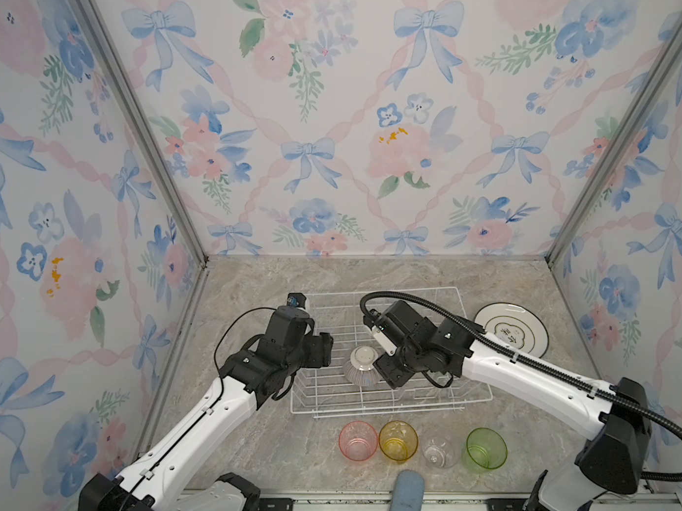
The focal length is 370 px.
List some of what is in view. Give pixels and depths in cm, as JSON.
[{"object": "clear glass cup", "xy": [442, 450], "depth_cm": 83.4}, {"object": "green translucent cup", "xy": [485, 449], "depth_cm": 83.7}, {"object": "yellow translucent cup", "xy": [398, 439], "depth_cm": 84.9}, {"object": "pink translucent cup", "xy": [358, 440], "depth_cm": 85.3}]
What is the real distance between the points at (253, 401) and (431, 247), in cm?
88.3
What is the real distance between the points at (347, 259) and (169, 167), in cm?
57.9
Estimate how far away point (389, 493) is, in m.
0.800
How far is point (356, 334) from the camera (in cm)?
101.8
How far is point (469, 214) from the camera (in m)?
1.141
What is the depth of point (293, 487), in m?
0.798
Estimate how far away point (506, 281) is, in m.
1.171
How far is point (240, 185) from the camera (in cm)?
105.3
